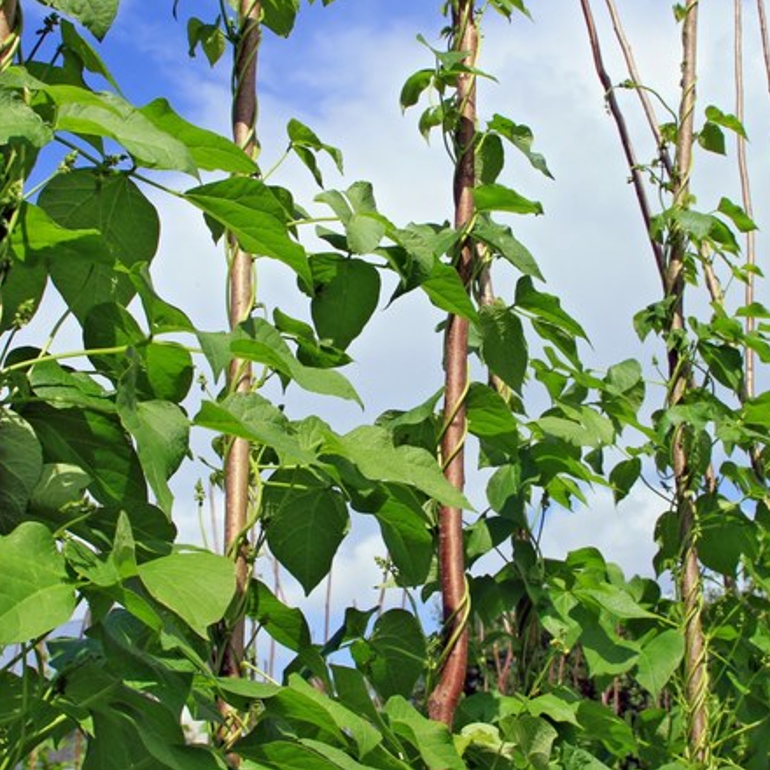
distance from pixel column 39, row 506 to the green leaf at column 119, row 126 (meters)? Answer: 0.27 metres
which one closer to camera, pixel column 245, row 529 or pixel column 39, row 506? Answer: pixel column 39, row 506
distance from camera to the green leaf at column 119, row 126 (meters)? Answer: 1.25 metres
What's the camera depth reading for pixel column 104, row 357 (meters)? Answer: 1.38 metres
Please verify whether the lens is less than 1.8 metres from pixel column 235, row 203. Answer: yep
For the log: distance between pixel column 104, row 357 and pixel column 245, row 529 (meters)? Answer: 0.31 metres
